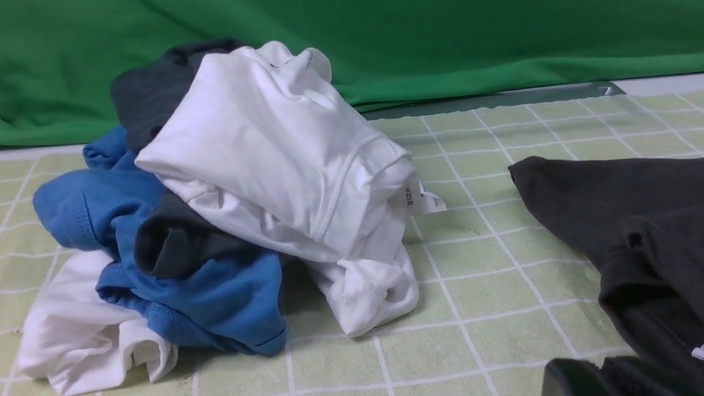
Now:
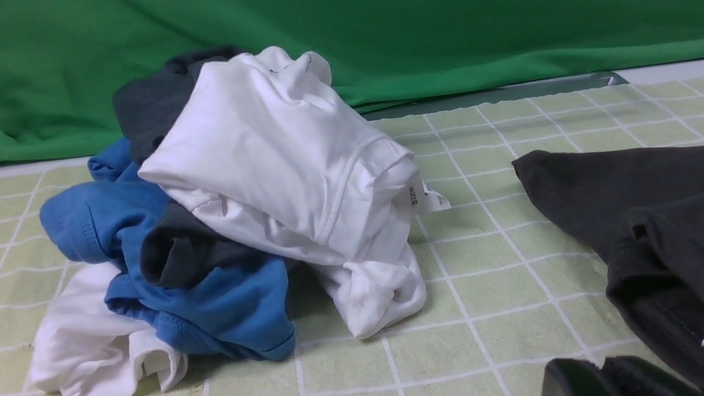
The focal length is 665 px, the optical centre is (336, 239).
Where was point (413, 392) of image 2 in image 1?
[402, 392]
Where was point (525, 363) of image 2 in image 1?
[516, 367]
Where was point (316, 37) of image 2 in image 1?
[317, 34]
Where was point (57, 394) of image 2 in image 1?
[44, 381]
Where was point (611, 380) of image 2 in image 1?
on the gripper
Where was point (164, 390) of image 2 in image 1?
[153, 381]
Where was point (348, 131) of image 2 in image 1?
[347, 129]
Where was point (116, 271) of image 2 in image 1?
[108, 259]
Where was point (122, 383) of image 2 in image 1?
[111, 372]
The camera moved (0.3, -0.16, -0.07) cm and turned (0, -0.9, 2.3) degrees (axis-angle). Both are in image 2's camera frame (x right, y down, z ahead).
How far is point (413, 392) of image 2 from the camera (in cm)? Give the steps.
Match in image 1: (402, 392)
Lens distortion: small
Corrected for the turn = (402, 392) rotated by (0, 0.9, -2.3) degrees = (419, 389)
Shift in x = 419 - 413 = 6 px, too small to triangulate
Estimated depth ~ 32.1 cm
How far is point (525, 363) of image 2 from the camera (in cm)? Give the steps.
Match in image 1: (516, 367)
Lens distortion: small
Corrected for the turn = (516, 367) rotated by (0, 0.9, -2.3) degrees = (532, 360)
Shift in x = 532 - 525 = 7 px, too small to triangulate
Estimated depth ~ 33.0 cm
